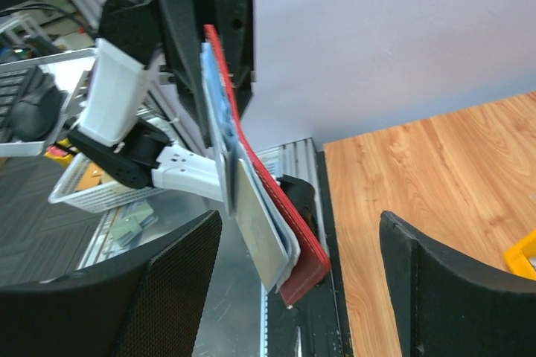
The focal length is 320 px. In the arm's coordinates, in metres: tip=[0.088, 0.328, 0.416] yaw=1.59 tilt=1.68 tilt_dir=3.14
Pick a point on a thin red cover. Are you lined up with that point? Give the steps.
Thin red cover: at (312, 268)
Going straight down, the gripper lands at: (299, 218)
Gap right in the image ≈ 0.003 m
Gap up in the image ≈ -0.018 m
Image right, in the arm's axes = (cos(yaw), sin(yaw)) = (cos(1.59), sin(1.59)) = (-0.019, 1.000)
Image up, in the arm's axes = (-sin(yaw), cos(yaw)) = (-1.000, -0.019)
Move = gap right × image right + gap up × image up = 0.003 × (-0.019, 1.000) + (-0.018) × (-1.000, -0.019) = (0.018, 0.003) m
New position = tip + move = (0.088, 0.328) + (0.018, 0.003) = (0.106, 0.331) m
Distance to move = √(0.018² + 0.003²) = 0.018 m
Lined up (within 0.02 m)? 0.018 < 0.02, so yes
